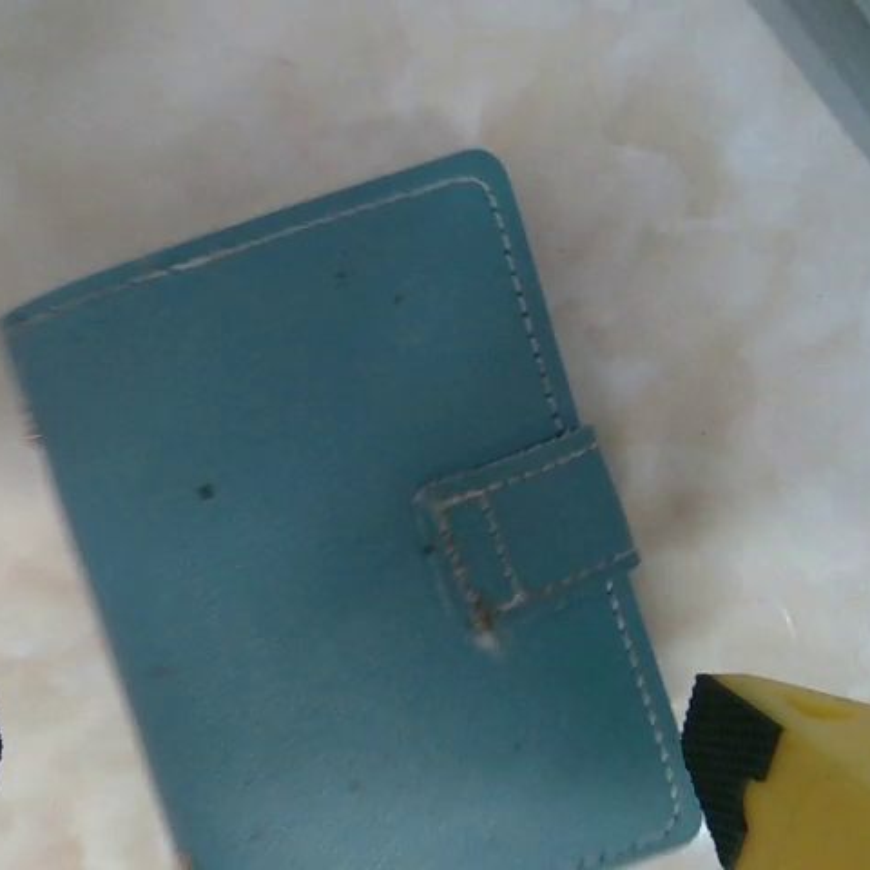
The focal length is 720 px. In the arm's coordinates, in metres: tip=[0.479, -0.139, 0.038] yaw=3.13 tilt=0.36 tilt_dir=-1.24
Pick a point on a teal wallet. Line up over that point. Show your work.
Teal wallet: at (339, 508)
Going straight down, the gripper lands at: (347, 689)
Error right in the image ≈ -0.001 m
Error up in the image ≈ 0.025 m
Image right, in the arm's axes = (cos(yaw), sin(yaw)) = (cos(3.13), sin(3.13)) = (-1.000, 0.012)
Image up, in the arm's axes = (-sin(yaw), cos(yaw)) = (-0.012, -1.000)
Move = error right · image right + error up · image up = -0.001 · (-1.000, 0.012) + 0.025 · (-0.012, -1.000) = (0.001, -0.025) m
Target = tip + move = (0.479, -0.139) + (0.001, -0.025) = (0.480, -0.164) m
Length of the move = √(0.001² + (-0.025)²) = 0.025 m
Lined up already (within 0.02 m)? 0.025 ≥ 0.02, so no
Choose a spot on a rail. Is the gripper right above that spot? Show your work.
Rail: at (845, 55)
Going straight down, the gripper lands at: (347, 689)
Error right in the image ≈ 0.070 m
Error up in the image ≈ 0.089 m
Image right, in the arm's axes = (cos(yaw), sin(yaw)) = (cos(3.13), sin(3.13)) = (-1.000, 0.012)
Image up, in the arm's axes = (-sin(yaw), cos(yaw)) = (-0.012, -1.000)
Move = error right · image right + error up · image up = 0.070 · (-1.000, 0.012) + 0.089 · (-0.012, -1.000) = (-0.071, -0.088) m
Target = tip + move = (0.479, -0.139) + (-0.071, -0.088) = (0.408, -0.227) m
Length of the move = √((-0.071)² + (-0.088)²) = 0.113 m
Lined up (within 0.02 m)? 0.113 ≥ 0.02, so no
